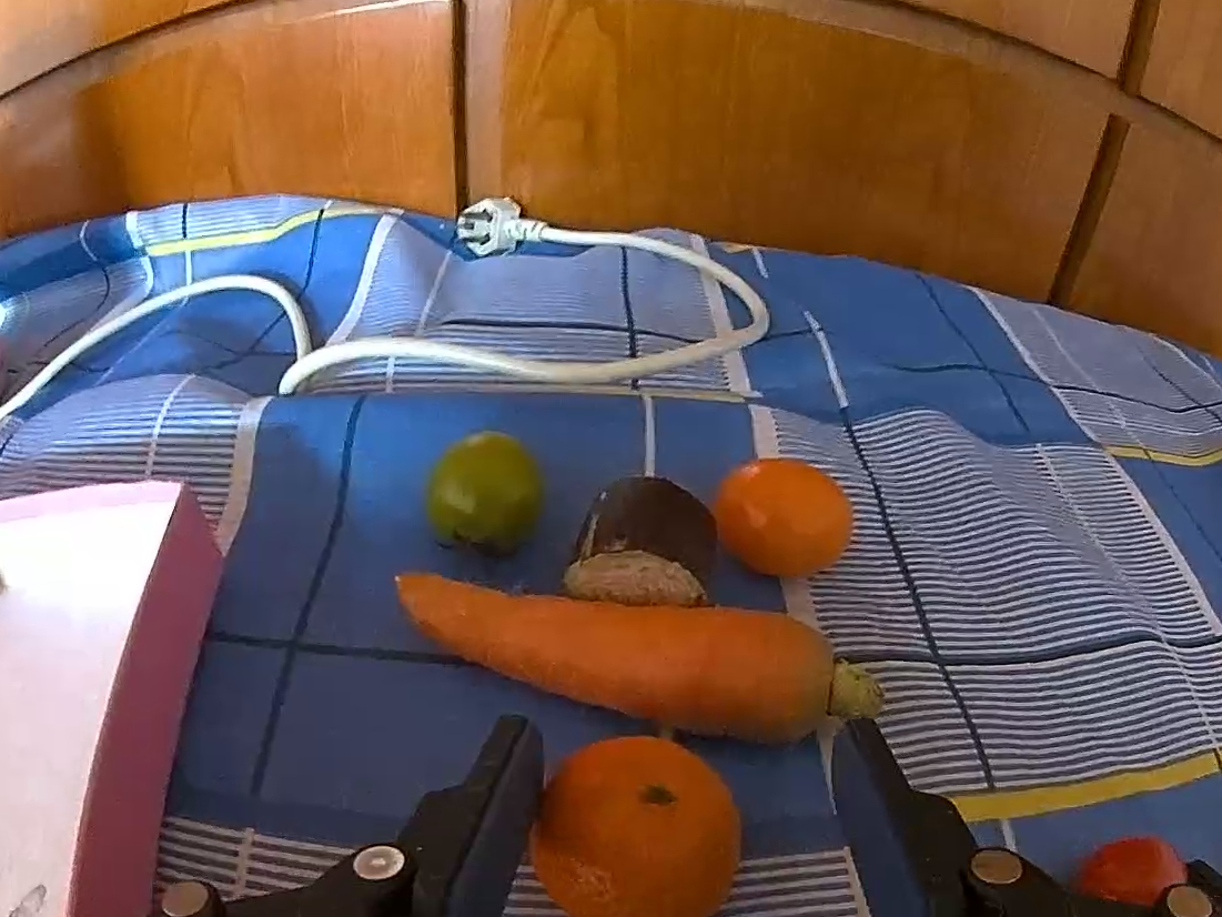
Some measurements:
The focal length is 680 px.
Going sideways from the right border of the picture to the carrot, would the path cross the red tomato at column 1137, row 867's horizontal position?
yes
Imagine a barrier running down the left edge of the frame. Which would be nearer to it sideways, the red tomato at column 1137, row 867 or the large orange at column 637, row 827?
the large orange
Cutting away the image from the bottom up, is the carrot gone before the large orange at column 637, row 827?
no
